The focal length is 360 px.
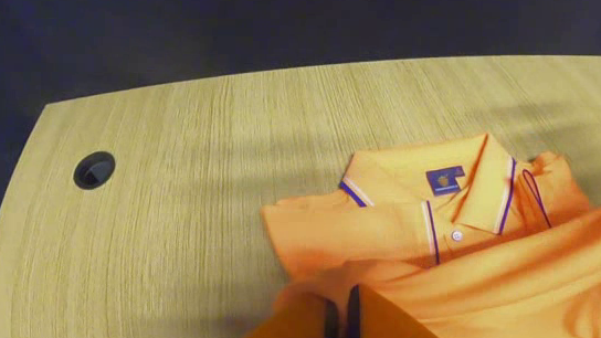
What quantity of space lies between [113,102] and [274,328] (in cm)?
46.8

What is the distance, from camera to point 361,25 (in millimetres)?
391

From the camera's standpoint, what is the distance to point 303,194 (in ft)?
1.12

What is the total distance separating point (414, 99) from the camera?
416 millimetres

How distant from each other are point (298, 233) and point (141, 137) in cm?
24.8

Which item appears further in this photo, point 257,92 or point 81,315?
point 257,92

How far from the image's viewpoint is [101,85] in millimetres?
429

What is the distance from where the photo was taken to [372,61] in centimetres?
46.5

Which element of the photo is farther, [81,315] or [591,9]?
[591,9]

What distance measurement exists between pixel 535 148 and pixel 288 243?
0.30 metres

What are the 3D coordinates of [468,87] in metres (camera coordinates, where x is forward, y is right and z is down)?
(0.423, 0.225, -0.122)

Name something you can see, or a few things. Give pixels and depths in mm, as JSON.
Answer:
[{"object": "table", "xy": [154, 211], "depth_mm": 341}, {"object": "shirt", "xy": [474, 233], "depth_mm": 282}]

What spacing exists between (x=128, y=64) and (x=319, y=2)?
25.9cm

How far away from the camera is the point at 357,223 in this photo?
304 mm

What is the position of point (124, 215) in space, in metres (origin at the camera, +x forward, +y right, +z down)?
(0.340, -0.188, 0.059)

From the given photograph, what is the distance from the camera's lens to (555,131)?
358mm

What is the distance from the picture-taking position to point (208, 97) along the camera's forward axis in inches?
17.56
